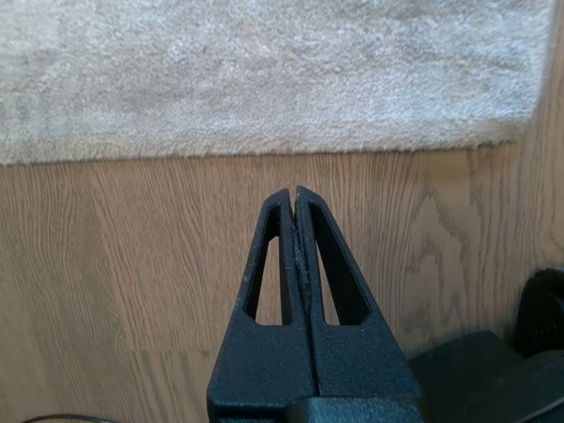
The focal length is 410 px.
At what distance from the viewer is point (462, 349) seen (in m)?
0.484

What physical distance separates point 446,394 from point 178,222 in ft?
1.137

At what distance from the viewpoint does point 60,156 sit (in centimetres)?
44.3

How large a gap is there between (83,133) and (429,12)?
37.4cm

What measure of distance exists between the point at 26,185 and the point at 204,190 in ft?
0.702

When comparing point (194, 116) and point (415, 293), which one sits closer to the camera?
point (194, 116)

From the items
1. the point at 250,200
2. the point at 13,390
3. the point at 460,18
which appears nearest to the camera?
the point at 460,18

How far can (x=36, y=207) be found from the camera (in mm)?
476

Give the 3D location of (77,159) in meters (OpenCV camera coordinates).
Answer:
(-0.231, -0.058, 0.446)

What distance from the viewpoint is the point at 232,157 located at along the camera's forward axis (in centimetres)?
45.9

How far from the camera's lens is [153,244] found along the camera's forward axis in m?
0.498

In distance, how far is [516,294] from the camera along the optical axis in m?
0.534

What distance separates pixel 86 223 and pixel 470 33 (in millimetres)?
470

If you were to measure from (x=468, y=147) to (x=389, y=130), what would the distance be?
3.88 inches

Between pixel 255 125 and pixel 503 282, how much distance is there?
1.214ft

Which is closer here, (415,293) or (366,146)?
(366,146)

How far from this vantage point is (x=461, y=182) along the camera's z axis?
477mm

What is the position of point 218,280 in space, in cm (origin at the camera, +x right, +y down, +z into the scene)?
(-8.3, 8.9, 52.0)

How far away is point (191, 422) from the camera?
0.611 m

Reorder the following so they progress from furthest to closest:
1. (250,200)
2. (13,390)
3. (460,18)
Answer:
(13,390) > (250,200) > (460,18)

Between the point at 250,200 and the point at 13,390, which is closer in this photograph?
the point at 250,200

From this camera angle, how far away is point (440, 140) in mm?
437

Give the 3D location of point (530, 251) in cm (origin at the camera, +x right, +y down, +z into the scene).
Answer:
(30.2, 4.9, 51.1)
